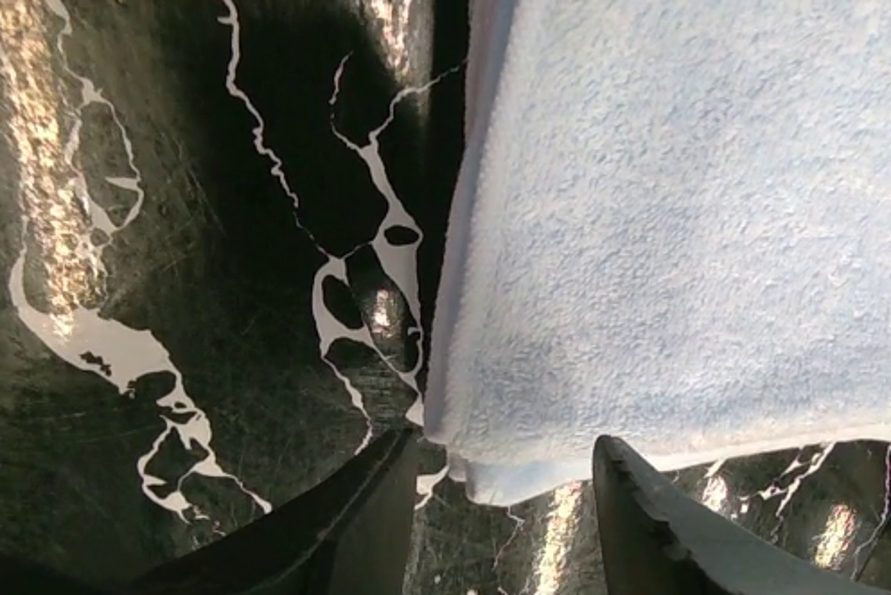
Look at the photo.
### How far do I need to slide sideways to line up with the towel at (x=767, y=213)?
Around 0.060 metres right.

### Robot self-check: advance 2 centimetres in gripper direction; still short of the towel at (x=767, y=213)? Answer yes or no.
Yes

